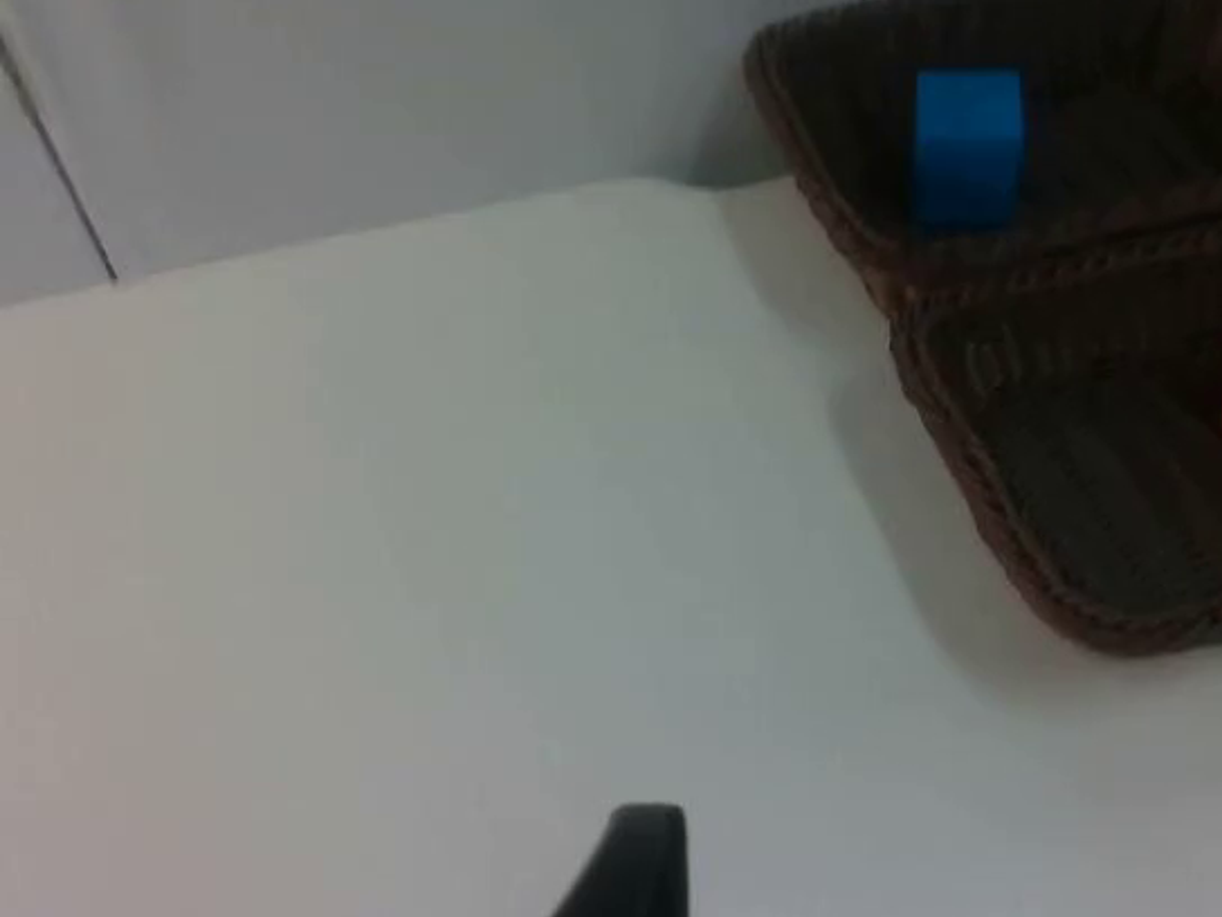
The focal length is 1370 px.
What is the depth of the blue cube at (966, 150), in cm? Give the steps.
Actual size ≈ 4.9 cm
Endpoints: (915, 150), (1023, 150)
Size in pixels = 1023 − 915 = 108 px
Distance from the camera = focal length × actual size ÷ size in pixels = 1370 × 4.9 ÷ 108 = 62.2 cm
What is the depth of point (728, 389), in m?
0.643
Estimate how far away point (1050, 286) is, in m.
0.591
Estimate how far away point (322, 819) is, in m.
0.514
